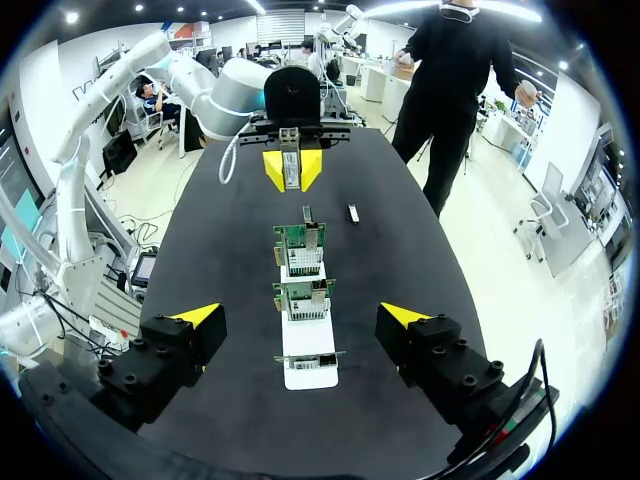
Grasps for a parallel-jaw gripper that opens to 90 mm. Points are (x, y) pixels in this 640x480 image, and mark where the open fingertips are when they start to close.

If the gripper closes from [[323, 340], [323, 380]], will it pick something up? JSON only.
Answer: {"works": true}

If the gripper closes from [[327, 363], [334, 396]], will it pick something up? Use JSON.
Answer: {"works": false, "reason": "finger_hits_object"}

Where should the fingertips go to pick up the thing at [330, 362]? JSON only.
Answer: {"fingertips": [[306, 348], [309, 375]]}

